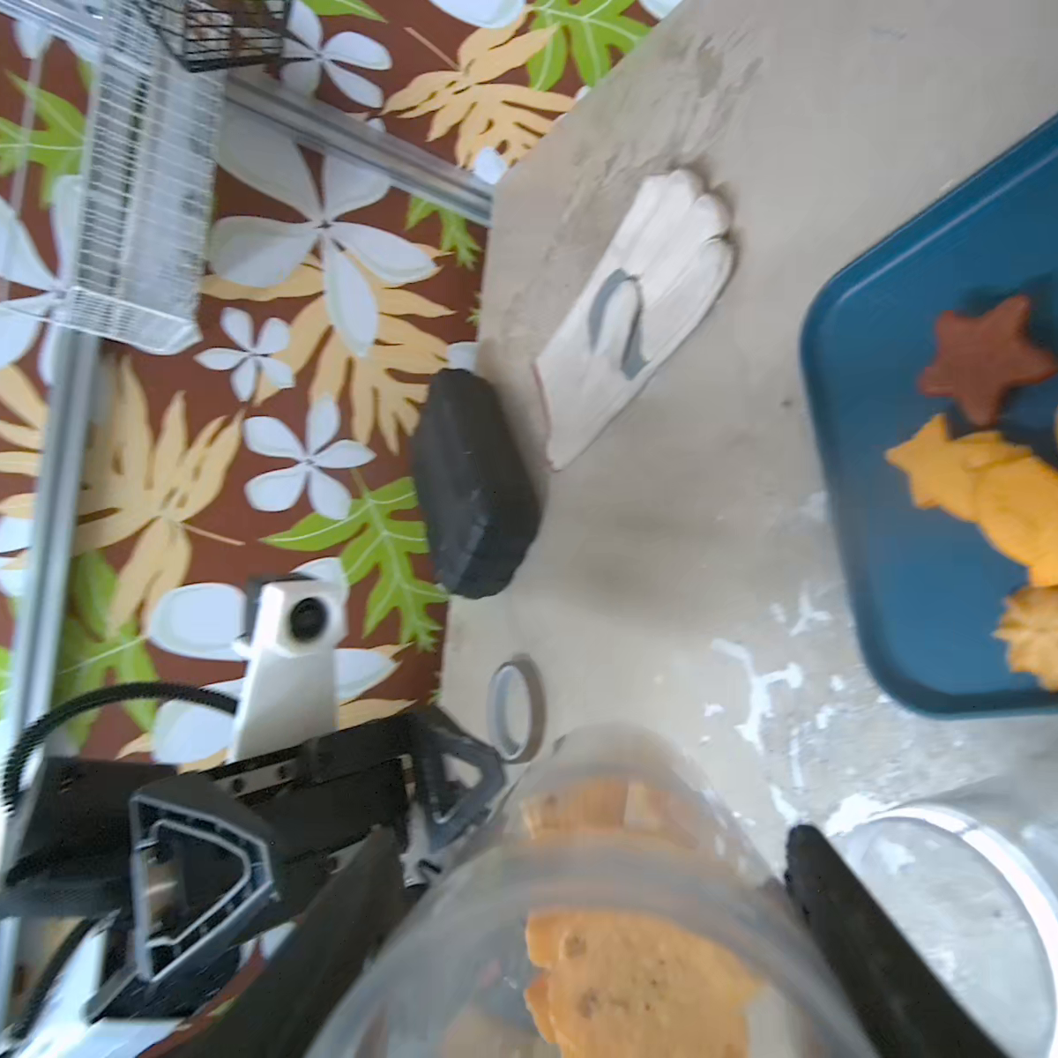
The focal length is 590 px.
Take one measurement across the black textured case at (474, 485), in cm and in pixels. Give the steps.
Physical span ~ 25.0 cm
Opposite edges: (447, 369), (499, 590)
Span in the image = sqrt((499 - 447)**2 + (590 - 369)**2) = 227 px
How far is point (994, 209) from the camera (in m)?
0.273
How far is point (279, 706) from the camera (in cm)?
28.8
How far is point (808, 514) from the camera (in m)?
0.344
